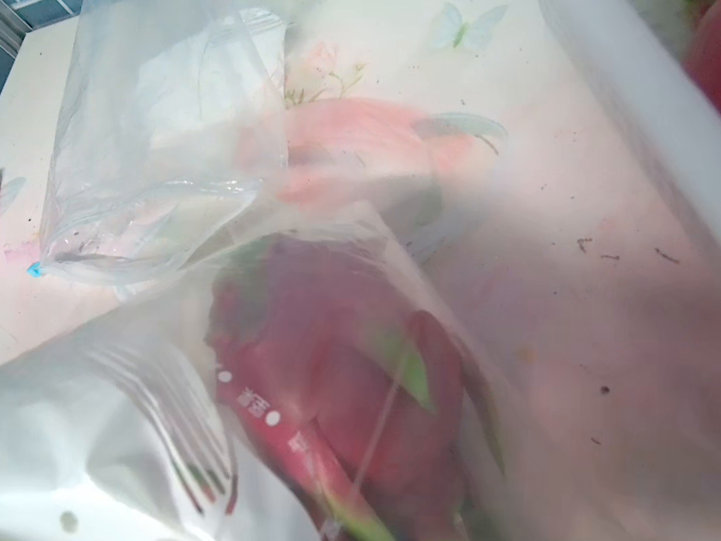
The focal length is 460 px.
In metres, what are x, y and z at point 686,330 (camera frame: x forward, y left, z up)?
(0.204, -0.129, -0.024)

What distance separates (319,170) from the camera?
300mm

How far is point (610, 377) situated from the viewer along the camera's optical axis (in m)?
0.205

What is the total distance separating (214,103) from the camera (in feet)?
1.170

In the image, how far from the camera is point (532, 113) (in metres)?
0.267

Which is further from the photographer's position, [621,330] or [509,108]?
[509,108]

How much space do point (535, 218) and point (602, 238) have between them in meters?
0.030

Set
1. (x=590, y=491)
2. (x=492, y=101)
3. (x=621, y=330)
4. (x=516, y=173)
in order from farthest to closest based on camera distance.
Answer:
(x=492, y=101), (x=516, y=173), (x=621, y=330), (x=590, y=491)

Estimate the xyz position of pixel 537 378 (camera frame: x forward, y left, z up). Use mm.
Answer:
(213, -77, -46)

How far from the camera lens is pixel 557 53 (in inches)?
10.90

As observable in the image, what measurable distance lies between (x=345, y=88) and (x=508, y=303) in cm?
17.4

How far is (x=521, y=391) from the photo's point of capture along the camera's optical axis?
21.2 cm

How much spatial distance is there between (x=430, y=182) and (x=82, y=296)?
268mm

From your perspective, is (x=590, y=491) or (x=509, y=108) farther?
(x=509, y=108)

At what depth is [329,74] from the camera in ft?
1.080

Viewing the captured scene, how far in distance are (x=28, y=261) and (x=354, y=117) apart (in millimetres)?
308

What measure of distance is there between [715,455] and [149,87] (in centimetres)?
43.6

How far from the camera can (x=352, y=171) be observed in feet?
0.953

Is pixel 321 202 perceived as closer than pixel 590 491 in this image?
No

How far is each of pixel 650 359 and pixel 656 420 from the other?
0.076 feet

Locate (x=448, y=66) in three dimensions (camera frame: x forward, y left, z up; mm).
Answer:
(298, -49, 111)

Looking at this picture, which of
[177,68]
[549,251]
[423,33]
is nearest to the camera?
[549,251]

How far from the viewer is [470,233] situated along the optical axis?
0.251 m
